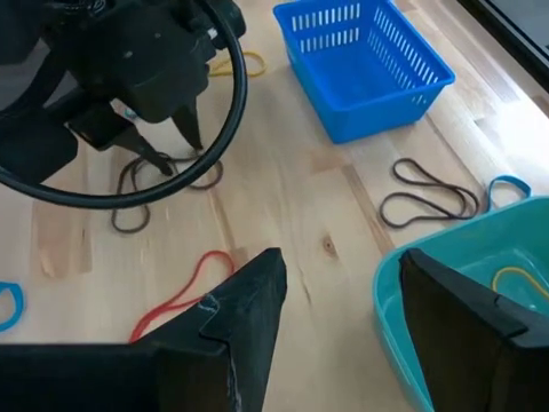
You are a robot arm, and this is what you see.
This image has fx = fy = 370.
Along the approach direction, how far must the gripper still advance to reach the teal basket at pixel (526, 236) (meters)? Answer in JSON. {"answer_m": 0.143}
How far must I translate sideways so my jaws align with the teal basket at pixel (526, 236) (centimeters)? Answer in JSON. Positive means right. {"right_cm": 14.2}
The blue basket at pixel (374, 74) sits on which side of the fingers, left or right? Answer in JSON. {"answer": "right"}
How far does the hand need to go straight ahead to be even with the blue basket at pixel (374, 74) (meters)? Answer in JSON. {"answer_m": 0.312}
